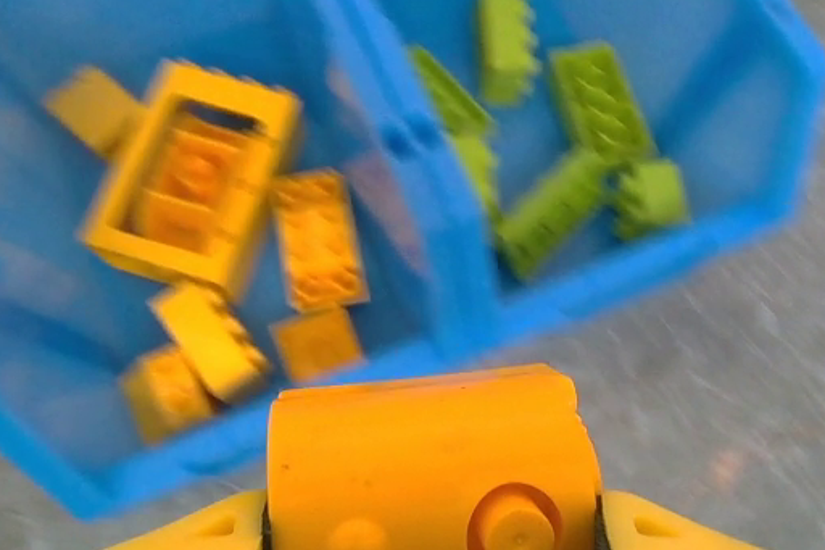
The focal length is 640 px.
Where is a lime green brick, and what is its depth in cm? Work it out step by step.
Location: (509, 65)
Edges: (481, 35), (534, 32)
Apparent span = √((534 − 481)² + (35 − 32)²) = 53 px
Physical span ≈ 2.7 cm
Distance = focal length × physical span / apparent span = 640 × 2.7 / 53 = 32.6 cm
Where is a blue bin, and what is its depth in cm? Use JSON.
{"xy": [306, 0], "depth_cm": 23.4}
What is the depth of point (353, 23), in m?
0.22
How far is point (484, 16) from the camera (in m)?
0.32
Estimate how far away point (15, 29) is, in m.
0.29
